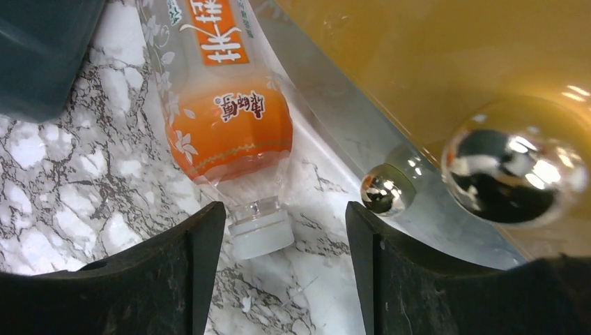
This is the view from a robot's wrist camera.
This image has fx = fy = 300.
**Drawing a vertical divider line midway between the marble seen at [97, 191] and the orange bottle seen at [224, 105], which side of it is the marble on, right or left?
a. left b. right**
a. left

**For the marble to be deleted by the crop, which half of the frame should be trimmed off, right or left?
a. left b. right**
a. left

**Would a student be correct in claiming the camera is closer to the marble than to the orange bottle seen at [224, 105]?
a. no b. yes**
a. no

